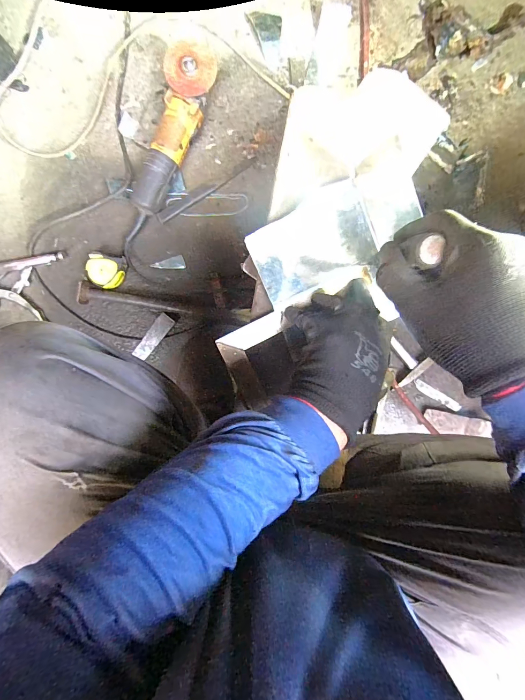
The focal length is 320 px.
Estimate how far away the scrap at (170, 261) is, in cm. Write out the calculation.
Endpoints: (149, 266), (185, 262)
Real span ≈ 7.4 cm
Span in the image = √((185 - 149)² + (266 - 262)²) = 36 px
Depth = focal length · real span / span in the image = 320 · 7.4 / 36 = 65.8 cm
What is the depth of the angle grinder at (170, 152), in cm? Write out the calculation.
Endpoints: (177, 40), (126, 247)
Real span ≈ 39.2 cm
Span in the image = √((177 - 126)² + (247 - 40)²) = 213 px
Depth = focal length · real span / span in the image = 320 · 39.2 / 213 = 58.9 cm
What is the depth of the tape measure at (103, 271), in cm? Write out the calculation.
Endpoints: (84, 269), (126, 269)
Real span ≈ 8.4 cm
Span in the image = 126 - 84 = 42 px
Depth = focal length · real span / span in the image = 320 · 8.4 / 42 = 64.0 cm
